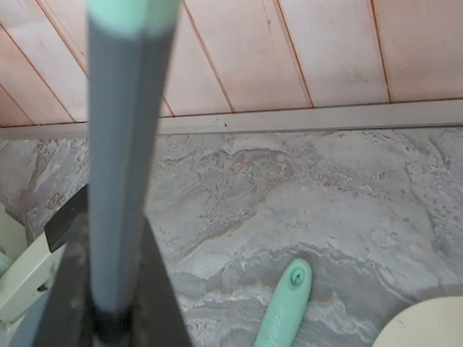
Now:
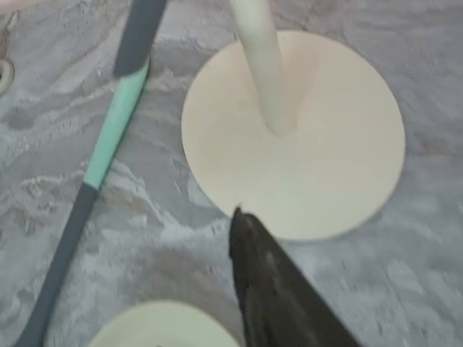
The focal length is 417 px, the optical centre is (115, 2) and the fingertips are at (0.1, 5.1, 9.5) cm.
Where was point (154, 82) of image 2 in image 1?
[318, 311]
